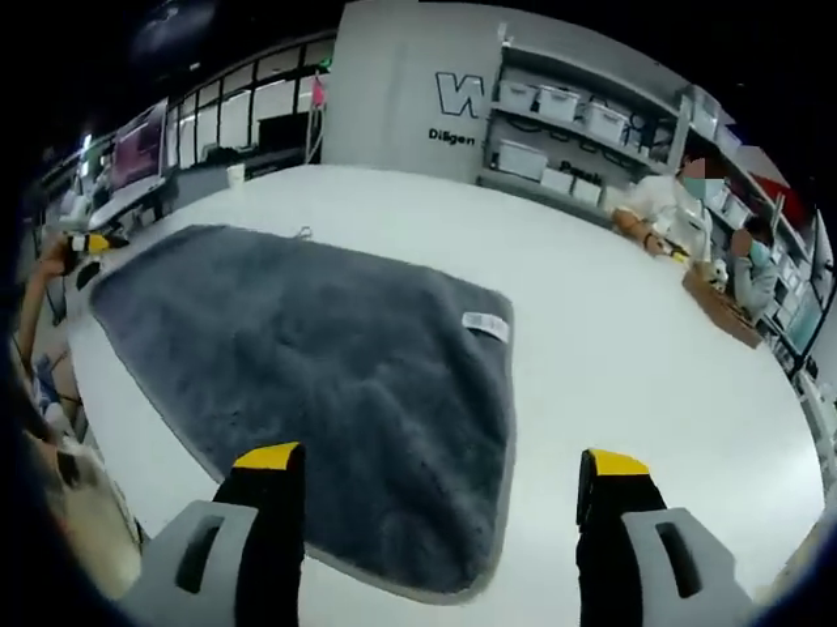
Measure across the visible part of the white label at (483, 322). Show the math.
True span ≈ 5.4 cm
Edge pixels: (463, 314), (509, 333)
Span in pixels = sqrt((509 - 463)^2 + (333 - 314)^2) = 50 px
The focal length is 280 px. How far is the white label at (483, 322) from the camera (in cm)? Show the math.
Distance from the camera = focal length * true span / span in pixels = 280 * 5.4 / 50 = 30.2 cm
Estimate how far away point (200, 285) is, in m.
0.28
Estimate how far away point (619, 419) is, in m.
0.22
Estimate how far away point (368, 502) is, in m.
0.14
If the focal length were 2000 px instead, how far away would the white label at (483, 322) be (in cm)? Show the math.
Distance from the camera = focal length * true span / span in pixels = 2000 * 5.4 / 50 = 216.0 cm
